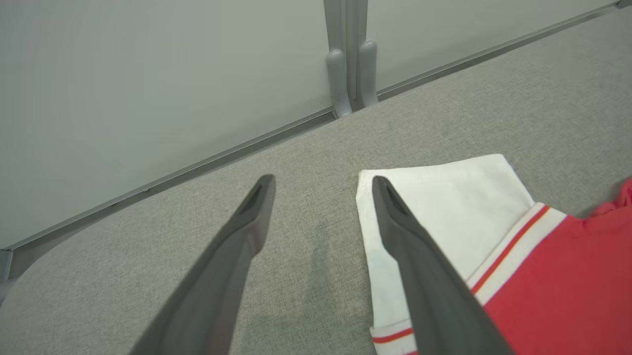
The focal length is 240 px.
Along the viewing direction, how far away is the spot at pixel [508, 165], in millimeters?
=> 206 millimeters
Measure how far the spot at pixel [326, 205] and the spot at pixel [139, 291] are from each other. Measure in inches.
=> 7.0 inches
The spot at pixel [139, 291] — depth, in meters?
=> 0.203 meters
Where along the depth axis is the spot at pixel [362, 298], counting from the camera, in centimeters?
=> 17.4 centimeters
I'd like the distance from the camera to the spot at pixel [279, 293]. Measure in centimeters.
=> 18.3 centimeters
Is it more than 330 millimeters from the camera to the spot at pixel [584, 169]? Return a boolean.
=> false
